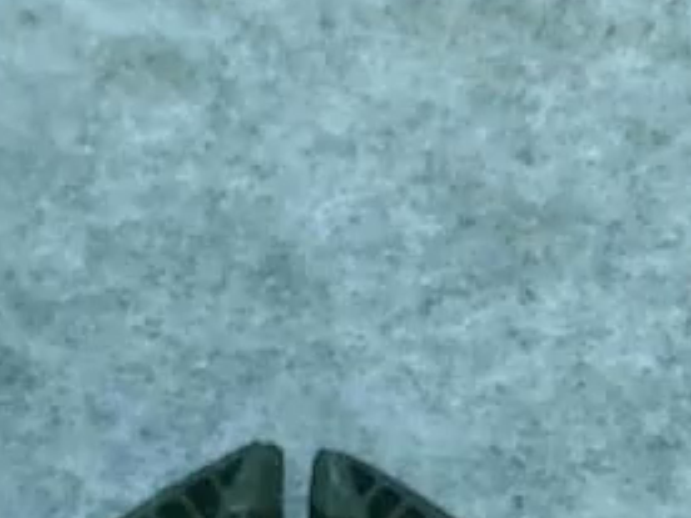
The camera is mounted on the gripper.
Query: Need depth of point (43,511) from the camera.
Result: The estimated depth of point (43,511) from the camera is 12.7 cm.
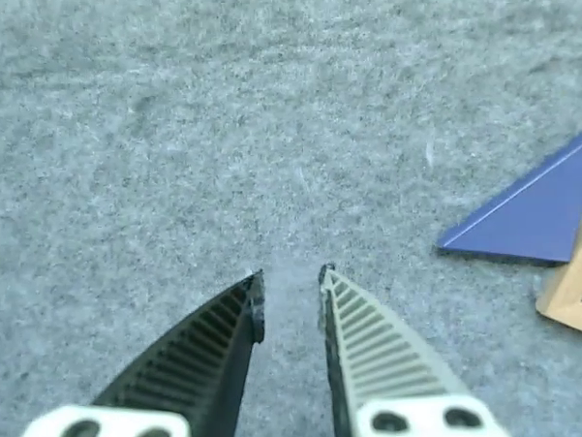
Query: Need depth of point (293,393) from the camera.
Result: The estimated depth of point (293,393) from the camera is 18.6 cm.
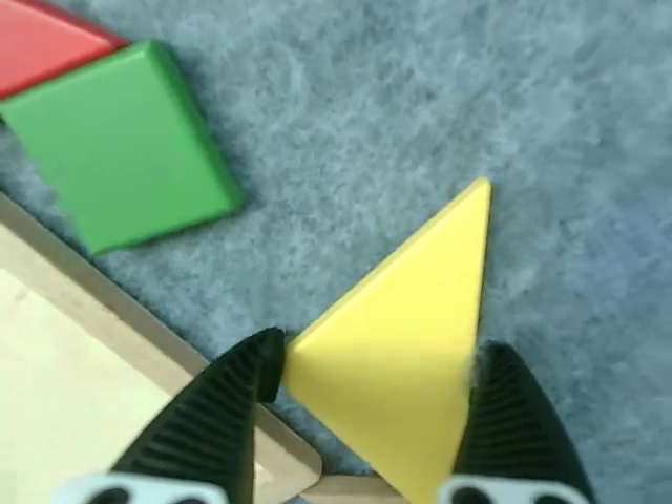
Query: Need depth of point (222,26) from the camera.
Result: The estimated depth of point (222,26) from the camera is 9.5 cm.
